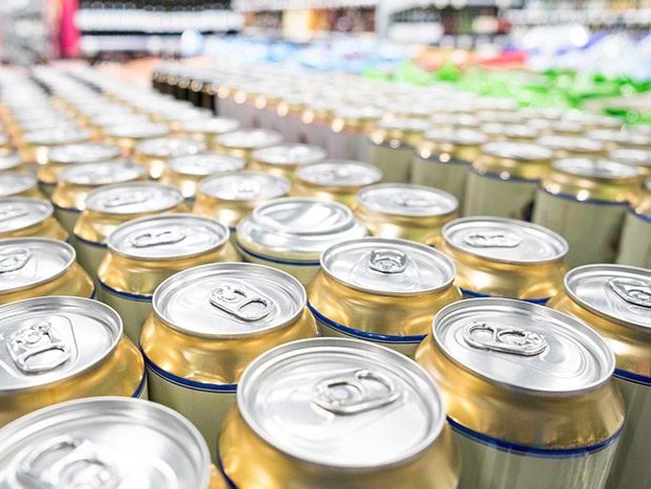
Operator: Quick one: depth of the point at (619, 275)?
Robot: 27.5 cm
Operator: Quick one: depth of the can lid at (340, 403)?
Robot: 19.5 cm
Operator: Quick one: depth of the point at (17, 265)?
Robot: 28.4 cm
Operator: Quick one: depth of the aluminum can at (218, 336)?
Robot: 22.6 cm
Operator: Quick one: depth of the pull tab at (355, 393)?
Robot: 20.2 cm
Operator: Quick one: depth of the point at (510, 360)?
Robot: 22.0 cm
